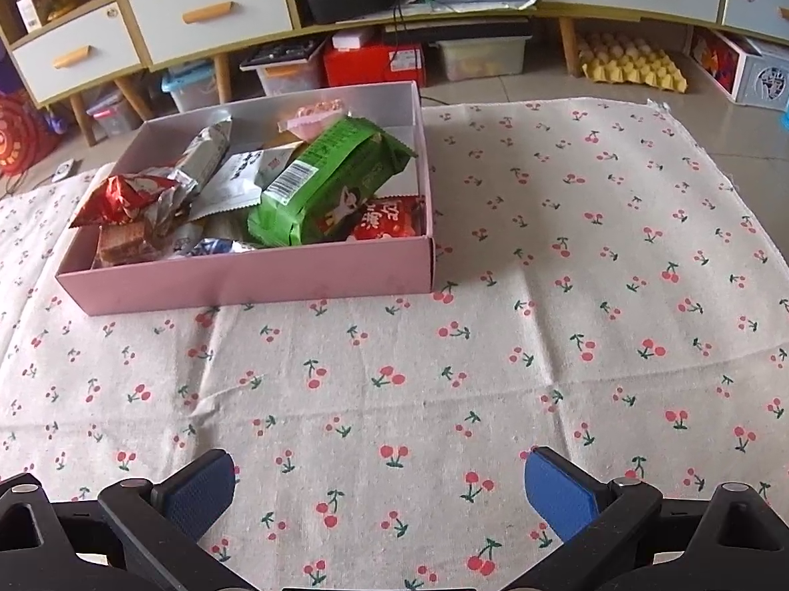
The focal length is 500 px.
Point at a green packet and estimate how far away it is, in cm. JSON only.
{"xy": [333, 182], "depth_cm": 28.2}
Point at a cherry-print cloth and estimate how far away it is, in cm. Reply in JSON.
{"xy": [513, 342], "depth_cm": 26.7}
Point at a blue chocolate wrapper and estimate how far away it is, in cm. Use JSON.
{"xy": [213, 247], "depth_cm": 28.3}
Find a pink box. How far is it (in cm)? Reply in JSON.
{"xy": [259, 279], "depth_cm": 28.6}
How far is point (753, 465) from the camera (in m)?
0.200
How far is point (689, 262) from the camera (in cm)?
28.1
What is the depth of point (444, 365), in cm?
26.4
